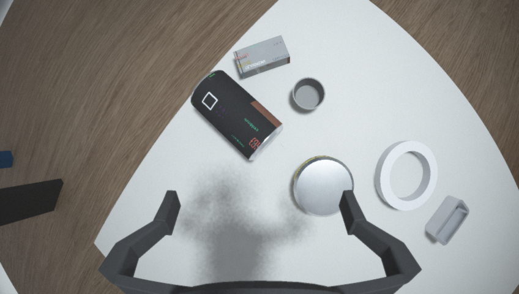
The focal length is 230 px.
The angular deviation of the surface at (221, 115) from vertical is 69 deg.
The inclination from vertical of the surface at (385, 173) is 90 deg.
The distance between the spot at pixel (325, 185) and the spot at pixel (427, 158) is 0.17 metres.
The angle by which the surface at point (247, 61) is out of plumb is 90 deg.
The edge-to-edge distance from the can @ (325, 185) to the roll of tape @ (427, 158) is 0.04 metres.
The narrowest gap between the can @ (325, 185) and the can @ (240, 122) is 0.05 metres.
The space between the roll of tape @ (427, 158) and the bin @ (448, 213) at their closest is 0.05 metres.
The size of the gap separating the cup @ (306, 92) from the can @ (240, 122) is 0.03 metres.
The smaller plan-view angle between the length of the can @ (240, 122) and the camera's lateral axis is 43 deg.
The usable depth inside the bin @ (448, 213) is 0.03 metres.
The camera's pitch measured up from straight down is 8 deg.
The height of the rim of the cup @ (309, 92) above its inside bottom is 0.03 metres.
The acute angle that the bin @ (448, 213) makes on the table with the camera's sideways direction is 50 deg.
